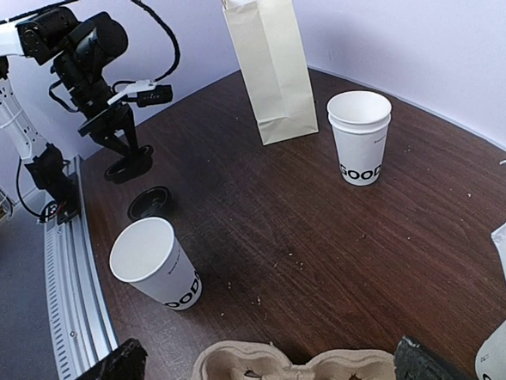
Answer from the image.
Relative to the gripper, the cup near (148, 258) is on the left.
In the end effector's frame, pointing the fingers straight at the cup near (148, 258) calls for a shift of 13.0 cm to the left and 8.4 cm down.
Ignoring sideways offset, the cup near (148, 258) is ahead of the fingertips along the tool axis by 18.3 cm.
